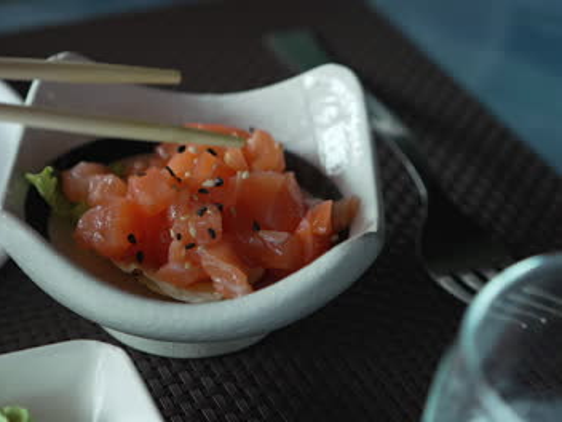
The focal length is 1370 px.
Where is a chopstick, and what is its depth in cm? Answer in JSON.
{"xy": [75, 122], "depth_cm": 43.3}
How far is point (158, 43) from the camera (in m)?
0.752
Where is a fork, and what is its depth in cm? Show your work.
Location: (444, 219)
Opposite edges: (294, 31), (486, 280)
Apparent span = sqrt((486 - 294)^2 + (280 - 31)^2) = 314 px
Real span ≈ 13.7 cm
Distance from the camera = focal length * real span / apparent span = 1370 * 13.7 / 314 = 59.8 cm
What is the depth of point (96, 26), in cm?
77.2
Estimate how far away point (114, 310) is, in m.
0.482
